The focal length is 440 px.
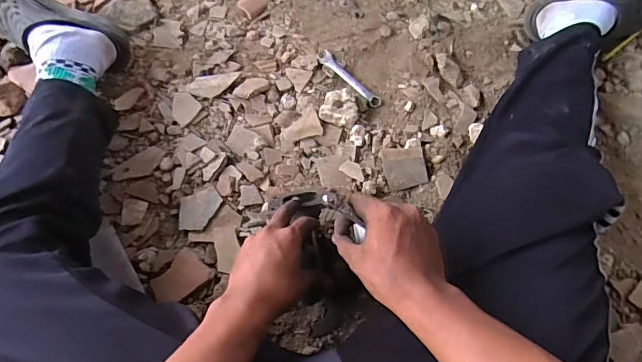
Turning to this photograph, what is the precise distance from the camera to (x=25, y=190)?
511 millimetres

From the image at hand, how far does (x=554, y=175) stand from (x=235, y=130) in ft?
1.567

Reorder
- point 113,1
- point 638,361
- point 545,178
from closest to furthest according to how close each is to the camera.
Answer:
point 545,178
point 638,361
point 113,1

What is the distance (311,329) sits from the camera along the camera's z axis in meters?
0.612

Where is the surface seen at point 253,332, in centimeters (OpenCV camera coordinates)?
(-6.1, 13.5, 39.4)

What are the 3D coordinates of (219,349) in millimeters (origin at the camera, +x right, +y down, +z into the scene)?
(-85, 141, 369)

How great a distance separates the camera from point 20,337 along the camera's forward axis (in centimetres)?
39.5

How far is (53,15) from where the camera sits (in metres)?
0.723

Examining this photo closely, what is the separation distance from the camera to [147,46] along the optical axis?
838 millimetres

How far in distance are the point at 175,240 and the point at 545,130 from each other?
1.794 ft

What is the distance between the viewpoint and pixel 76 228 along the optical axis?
0.546 meters

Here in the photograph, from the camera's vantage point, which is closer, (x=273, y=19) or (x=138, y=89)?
(x=138, y=89)

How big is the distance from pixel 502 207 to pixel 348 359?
0.834ft

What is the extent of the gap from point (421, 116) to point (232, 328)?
1.679 feet

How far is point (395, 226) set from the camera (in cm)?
41.0

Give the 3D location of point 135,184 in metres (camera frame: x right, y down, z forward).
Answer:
(-0.292, 0.005, 0.694)

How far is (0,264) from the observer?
43.3cm

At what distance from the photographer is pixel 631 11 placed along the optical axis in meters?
0.782

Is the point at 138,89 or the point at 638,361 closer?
the point at 638,361

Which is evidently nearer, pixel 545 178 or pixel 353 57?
pixel 545 178

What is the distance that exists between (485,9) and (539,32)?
12.2 cm

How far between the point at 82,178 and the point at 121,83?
0.849ft

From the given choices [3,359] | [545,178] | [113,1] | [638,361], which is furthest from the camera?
[113,1]
